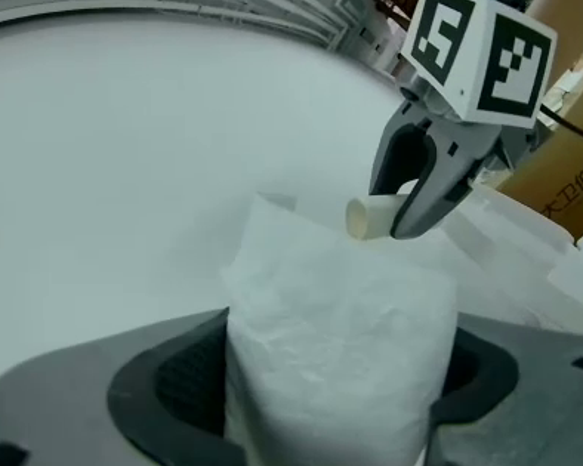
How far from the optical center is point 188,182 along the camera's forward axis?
13.39 inches

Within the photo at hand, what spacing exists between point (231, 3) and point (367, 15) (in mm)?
4093

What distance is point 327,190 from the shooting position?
47.4cm

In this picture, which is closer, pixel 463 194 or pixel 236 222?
pixel 463 194

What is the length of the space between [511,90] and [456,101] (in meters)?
0.032

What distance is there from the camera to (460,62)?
7.1cm

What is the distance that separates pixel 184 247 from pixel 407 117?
29.5 cm

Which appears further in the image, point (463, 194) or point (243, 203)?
point (243, 203)

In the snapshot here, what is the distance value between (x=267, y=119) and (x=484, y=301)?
0.738m

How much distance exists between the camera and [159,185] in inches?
12.34

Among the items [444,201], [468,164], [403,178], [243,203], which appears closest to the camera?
[468,164]

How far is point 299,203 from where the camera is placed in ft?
1.358

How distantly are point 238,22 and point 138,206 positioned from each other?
2158mm

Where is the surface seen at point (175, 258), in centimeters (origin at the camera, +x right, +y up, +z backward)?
(-14.4, -3.4, -26.7)

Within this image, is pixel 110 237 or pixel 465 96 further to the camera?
pixel 110 237

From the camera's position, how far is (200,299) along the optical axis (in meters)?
0.253

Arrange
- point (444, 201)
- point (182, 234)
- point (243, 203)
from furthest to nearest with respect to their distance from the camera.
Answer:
point (243, 203) > point (182, 234) > point (444, 201)

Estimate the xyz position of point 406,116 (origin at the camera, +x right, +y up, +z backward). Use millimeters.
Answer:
(104, 105, -169)

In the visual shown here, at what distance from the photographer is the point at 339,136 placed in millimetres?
676

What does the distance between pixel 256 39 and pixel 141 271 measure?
177.5 centimetres

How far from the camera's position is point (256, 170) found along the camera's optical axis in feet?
1.383

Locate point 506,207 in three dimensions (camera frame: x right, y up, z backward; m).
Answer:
(0.524, 0.043, -0.403)

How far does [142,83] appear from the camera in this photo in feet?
1.495
